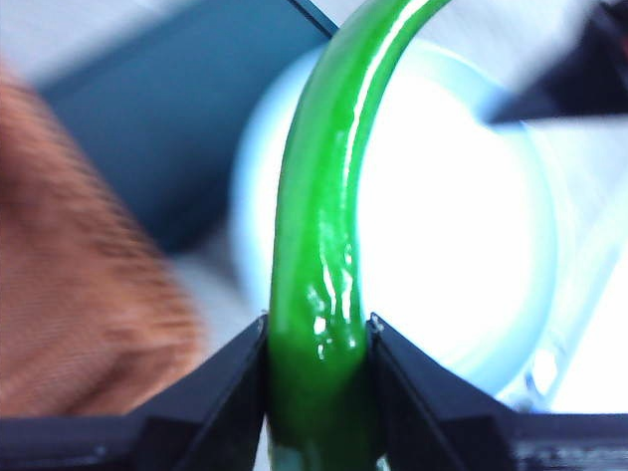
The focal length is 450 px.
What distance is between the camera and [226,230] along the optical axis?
0.343 metres

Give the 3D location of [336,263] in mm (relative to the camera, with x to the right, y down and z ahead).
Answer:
(6, 7, 109)

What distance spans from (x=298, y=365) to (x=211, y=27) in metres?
0.367

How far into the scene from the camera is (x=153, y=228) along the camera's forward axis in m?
0.329

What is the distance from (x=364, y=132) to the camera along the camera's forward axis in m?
0.117

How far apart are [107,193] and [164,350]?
130 mm

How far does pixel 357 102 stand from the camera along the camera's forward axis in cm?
11.6

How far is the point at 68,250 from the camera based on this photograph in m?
0.301

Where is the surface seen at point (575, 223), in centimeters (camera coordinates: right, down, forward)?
(25.3, -1.2, 43.6)

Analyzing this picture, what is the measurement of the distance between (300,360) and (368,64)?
78mm

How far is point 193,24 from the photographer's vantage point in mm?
392

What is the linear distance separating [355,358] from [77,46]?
365 millimetres

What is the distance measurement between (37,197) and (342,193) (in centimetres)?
26.7

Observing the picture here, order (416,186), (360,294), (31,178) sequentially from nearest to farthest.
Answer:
1. (360,294)
2. (416,186)
3. (31,178)

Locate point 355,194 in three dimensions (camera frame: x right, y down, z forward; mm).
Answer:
(11, -10, 115)

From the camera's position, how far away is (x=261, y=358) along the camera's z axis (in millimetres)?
112

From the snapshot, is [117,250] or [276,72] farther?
[276,72]

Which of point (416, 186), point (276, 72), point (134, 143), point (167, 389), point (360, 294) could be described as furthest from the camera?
point (276, 72)

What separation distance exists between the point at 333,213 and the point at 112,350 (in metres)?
0.236

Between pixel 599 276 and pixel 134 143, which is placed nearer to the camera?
pixel 134 143

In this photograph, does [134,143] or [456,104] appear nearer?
[456,104]

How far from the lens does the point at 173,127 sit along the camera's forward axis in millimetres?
357

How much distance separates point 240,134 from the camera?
14.58 inches
